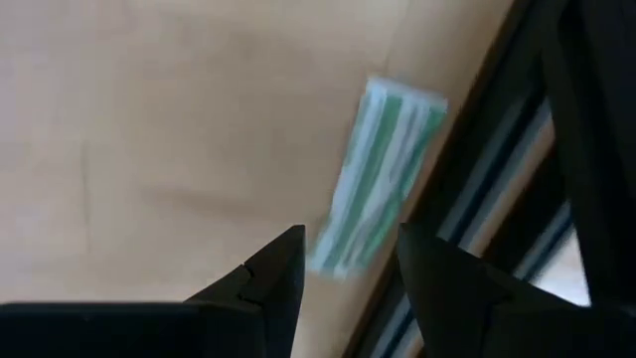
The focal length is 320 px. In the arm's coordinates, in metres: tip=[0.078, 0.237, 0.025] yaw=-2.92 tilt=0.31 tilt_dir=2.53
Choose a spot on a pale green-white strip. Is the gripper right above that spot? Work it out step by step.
Pale green-white strip: at (382, 173)
Spot straight below the gripper: (332, 192)
Gap right in the picture ~ 0.021 m
Gap up in the picture ~ 0.007 m
Picture right, in the arm's axes = (cos(yaw), sin(yaw)) = (cos(-2.92), sin(-2.92)) = (-0.976, -0.220)
Picture up, in the arm's axes = (-sin(yaw), cos(yaw)) = (0.220, -0.976)
Move = gap right * picture right + gap up * picture up = 0.021 * (-0.976, -0.220) + 0.007 * (0.220, -0.976) = (-0.019, -0.011) m
New position = tip + move = (0.078, 0.237) + (-0.019, -0.011) = (0.059, 0.226) m
Length of the move = sqrt((-0.019)**2 + (-0.011)**2) = 0.022 m
Lined up (within 0.02 m)? 0.022 >= 0.02, so no
